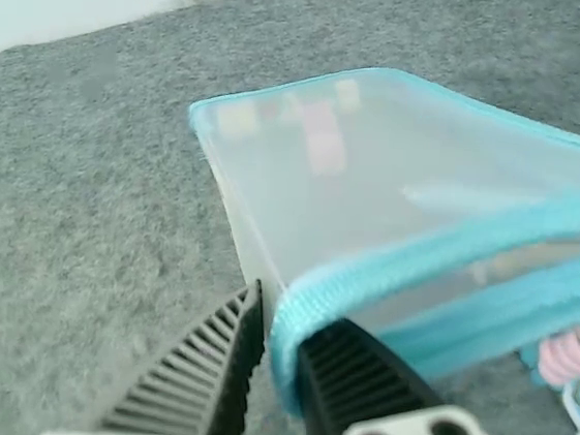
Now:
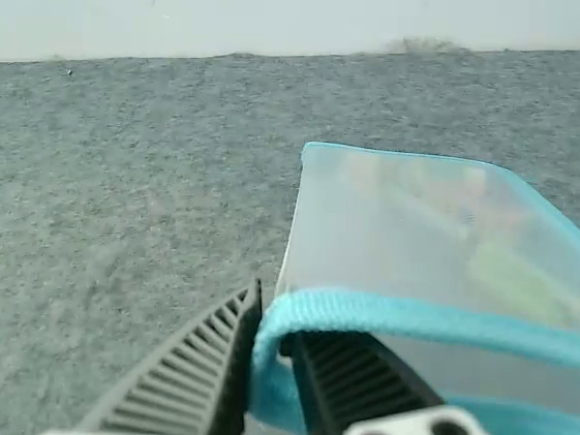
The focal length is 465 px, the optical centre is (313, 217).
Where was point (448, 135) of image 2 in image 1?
[247, 80]
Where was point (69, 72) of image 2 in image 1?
out of view
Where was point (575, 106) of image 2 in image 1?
[362, 20]
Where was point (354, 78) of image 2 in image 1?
[144, 43]
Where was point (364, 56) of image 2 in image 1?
[152, 18]
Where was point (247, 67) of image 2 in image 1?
[25, 61]
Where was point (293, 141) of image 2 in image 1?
[88, 127]
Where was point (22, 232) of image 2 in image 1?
out of view
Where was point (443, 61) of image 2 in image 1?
[233, 5]
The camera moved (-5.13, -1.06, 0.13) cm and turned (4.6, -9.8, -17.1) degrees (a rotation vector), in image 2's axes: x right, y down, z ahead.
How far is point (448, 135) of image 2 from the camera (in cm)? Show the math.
Match in image 1: (247, 80)
Lens distortion: small
Without the rotation = (247, 80) rotated by (-4.6, 9.8, 17.1) degrees = (363, 118)
Shift in x = 363 − 448 = -85 px
Pixels from centre = 363 − 313 = 50 px
Depth = (focal length × move right − pixels from centre × move ahead) / shift = (465 × (-5.13) − 50 × 0.13) / (-85) = (-2385.45 − 6.5) / (-85) = -2391.95 / (-85) = 28.1 cm
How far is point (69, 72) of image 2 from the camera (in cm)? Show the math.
Match in image 1: out of view, so can't triangulate
Depth by eye ≈ 34.6 cm
